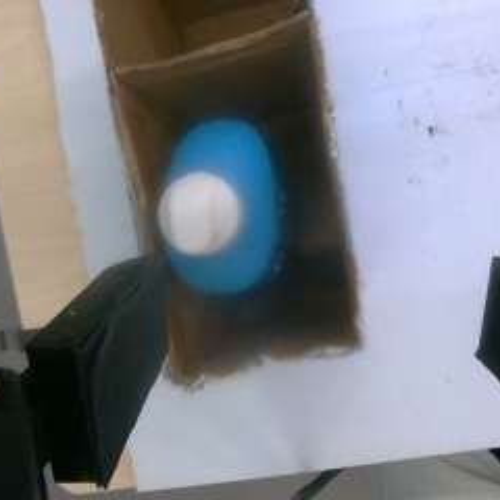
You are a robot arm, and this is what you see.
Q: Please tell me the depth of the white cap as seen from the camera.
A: 0.172 meters
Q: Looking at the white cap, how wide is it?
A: 0.031 meters
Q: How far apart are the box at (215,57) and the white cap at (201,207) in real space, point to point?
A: 0.081 meters
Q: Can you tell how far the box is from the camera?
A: 0.209 meters
